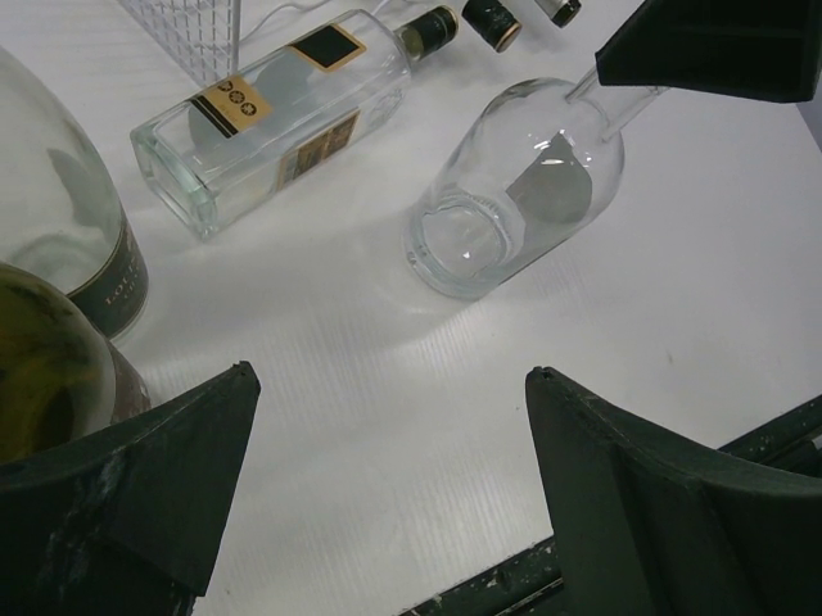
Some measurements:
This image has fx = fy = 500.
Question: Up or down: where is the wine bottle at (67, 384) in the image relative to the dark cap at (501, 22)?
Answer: Down.

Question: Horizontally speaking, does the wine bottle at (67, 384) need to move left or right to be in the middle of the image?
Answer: Right.

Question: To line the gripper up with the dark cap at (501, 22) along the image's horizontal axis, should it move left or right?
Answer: Right.

